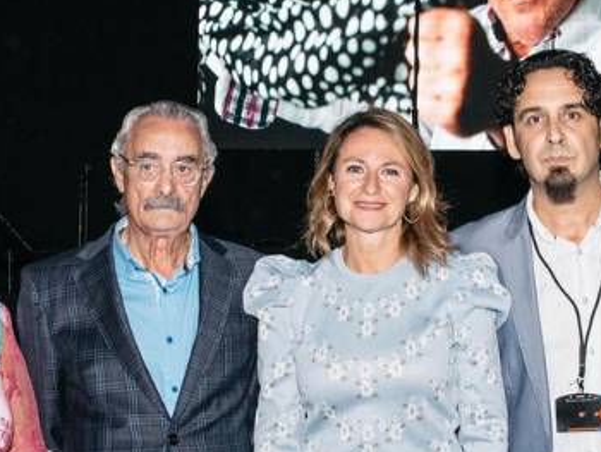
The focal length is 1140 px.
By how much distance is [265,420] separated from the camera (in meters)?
2.23

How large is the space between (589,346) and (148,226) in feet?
3.15

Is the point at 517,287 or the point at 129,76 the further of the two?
the point at 129,76

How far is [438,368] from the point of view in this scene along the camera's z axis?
2.18 meters

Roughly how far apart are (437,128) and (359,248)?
587 centimetres

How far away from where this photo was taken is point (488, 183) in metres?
8.36

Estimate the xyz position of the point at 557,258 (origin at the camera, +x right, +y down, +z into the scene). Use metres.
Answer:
(0.56, 0.07, 2.45)

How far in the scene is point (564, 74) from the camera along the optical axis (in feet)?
8.07

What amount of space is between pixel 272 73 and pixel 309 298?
6.05m

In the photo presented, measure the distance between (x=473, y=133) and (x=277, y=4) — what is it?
166cm

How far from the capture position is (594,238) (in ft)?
8.05

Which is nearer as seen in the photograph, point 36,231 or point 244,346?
point 244,346

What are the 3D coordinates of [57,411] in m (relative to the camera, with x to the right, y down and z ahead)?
(-0.52, 0.40, 2.48)

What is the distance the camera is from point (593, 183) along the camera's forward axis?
2.45m

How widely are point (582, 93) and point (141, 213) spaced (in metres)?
0.98

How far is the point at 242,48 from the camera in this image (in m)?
8.27

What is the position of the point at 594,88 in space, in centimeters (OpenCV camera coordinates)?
(64, -30, 247)

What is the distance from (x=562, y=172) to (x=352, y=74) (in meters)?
5.76

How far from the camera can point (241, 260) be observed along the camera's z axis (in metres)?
2.57

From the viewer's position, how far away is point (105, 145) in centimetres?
871

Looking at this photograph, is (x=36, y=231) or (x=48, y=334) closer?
(x=48, y=334)
